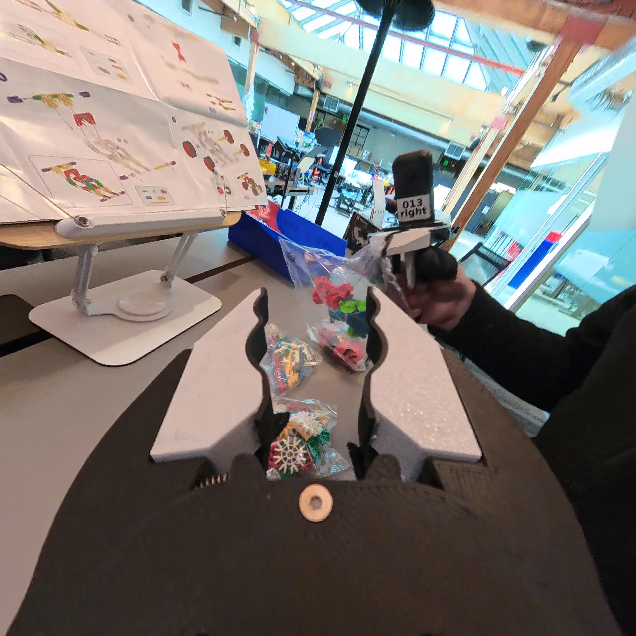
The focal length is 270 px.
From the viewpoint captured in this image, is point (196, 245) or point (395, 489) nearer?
point (395, 489)

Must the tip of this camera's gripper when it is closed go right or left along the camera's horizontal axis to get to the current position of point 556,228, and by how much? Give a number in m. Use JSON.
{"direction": "right", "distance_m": 3.853}

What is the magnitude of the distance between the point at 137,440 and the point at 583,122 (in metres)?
7.091

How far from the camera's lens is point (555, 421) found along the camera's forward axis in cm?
29.7

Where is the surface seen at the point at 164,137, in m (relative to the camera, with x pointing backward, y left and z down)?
(-0.373, 0.215, -0.252)

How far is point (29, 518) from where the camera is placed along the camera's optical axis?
216mm

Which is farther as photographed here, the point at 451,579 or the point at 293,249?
the point at 293,249

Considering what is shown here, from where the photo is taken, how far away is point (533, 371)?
376mm

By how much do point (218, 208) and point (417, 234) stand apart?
327 millimetres

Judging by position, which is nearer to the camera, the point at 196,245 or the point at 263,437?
the point at 263,437

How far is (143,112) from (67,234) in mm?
209

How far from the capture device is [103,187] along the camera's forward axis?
0.971 feet

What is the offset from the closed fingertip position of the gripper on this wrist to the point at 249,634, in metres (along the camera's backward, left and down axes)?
(0.115, 0.009, 0.058)

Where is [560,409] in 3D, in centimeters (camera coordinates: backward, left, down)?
(-30.3, -27.5, 10.4)

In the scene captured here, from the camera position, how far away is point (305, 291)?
264 mm

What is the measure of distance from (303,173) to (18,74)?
3.762m

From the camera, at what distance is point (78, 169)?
0.924 feet

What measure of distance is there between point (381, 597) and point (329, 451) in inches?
12.46

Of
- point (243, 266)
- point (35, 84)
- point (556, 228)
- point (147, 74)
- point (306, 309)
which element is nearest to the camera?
point (35, 84)

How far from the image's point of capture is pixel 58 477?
24.2cm

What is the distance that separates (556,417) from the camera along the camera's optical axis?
298 millimetres

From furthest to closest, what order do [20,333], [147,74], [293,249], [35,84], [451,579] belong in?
[147,74] > [20,333] > [35,84] > [293,249] > [451,579]

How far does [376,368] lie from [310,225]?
0.806 m

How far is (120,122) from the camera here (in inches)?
12.81

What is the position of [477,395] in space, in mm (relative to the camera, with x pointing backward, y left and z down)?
(-75, -45, 22)

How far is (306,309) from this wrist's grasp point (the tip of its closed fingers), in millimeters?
456

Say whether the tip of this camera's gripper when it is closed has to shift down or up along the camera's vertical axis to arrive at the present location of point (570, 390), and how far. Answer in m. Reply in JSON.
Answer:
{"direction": "down", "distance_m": 0.114}
